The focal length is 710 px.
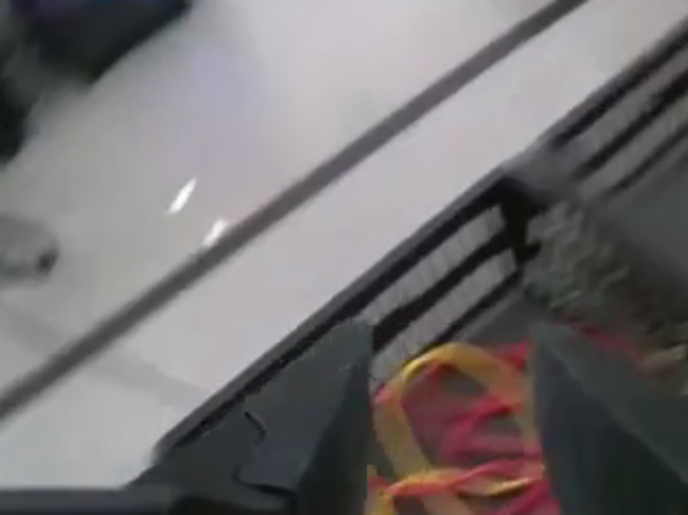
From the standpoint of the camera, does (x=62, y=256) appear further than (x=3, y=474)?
Yes

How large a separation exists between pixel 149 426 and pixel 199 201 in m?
0.586

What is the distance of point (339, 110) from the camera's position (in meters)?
1.856

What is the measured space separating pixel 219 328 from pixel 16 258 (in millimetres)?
618

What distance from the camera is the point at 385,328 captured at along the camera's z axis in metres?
0.246

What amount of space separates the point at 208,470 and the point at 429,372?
0.660 feet

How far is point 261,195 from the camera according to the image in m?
1.751

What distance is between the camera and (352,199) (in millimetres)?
1666

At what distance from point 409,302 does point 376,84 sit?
1699 millimetres

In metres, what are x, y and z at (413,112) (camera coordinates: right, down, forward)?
(0.179, -0.368, 1.776)

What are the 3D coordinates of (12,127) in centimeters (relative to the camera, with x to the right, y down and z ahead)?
(-94.9, -37.4, 207.4)

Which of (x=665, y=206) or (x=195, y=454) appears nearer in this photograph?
(x=195, y=454)

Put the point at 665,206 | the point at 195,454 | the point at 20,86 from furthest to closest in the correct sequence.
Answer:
the point at 20,86 → the point at 665,206 → the point at 195,454

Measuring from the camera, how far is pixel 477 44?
185.4cm

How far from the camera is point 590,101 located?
25.3 cm

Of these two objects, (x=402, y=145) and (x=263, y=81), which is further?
(x=263, y=81)

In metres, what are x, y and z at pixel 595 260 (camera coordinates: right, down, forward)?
(0.086, 0.001, 0.237)

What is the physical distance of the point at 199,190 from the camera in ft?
5.971

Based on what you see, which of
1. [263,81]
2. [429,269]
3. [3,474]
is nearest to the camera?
[429,269]

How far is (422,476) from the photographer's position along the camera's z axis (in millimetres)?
240

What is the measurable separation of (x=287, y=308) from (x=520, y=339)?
4.249 ft

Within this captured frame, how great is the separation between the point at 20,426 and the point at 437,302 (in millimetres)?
1521

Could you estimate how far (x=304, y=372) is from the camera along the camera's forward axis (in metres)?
0.087
